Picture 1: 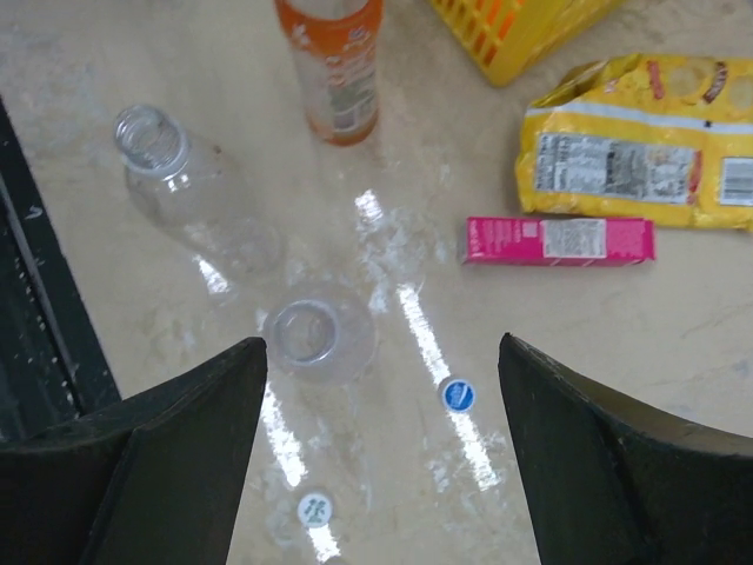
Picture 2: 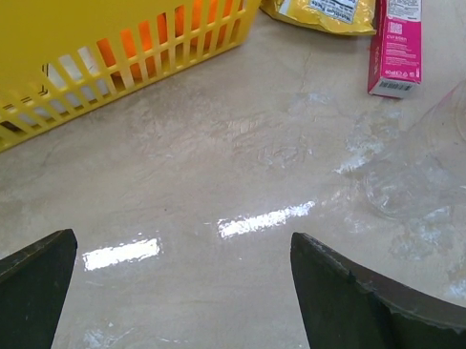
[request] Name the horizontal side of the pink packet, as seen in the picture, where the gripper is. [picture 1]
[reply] Left
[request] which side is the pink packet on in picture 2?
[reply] Right
